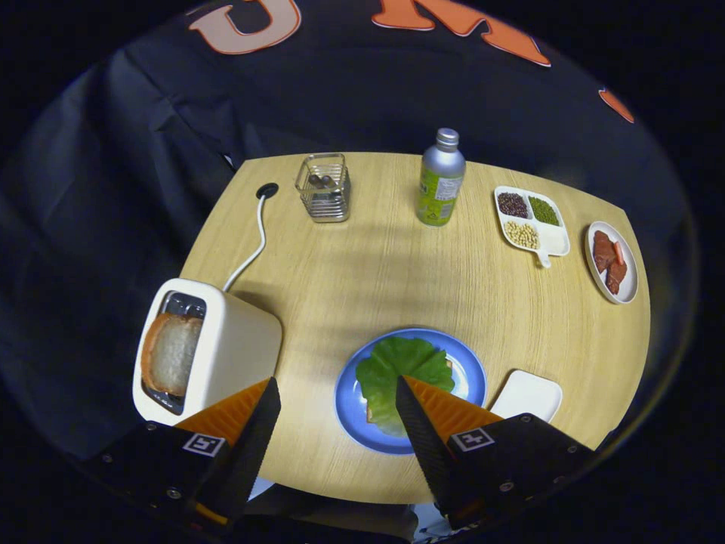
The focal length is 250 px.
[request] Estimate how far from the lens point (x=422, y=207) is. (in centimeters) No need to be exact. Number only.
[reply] 39
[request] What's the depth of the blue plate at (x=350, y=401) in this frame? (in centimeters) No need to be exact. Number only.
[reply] 30
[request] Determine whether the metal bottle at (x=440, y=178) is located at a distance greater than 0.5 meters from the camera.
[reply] no
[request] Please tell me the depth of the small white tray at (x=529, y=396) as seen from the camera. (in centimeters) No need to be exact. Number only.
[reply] 26
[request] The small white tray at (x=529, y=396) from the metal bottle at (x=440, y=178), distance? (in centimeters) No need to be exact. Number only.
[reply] 38
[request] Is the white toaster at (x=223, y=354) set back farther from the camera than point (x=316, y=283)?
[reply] no
